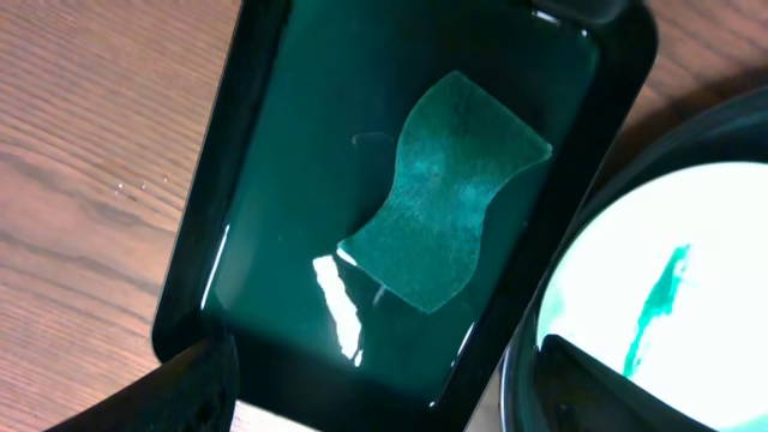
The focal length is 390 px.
Input: Suppose the rectangular tray at 561,67 gets nudged to the right in the picture; would it end up more centred?
Output: No
Input: Relative to the rectangular tray at 561,67, is the camera's pointing error a leftward one?
Output: Yes
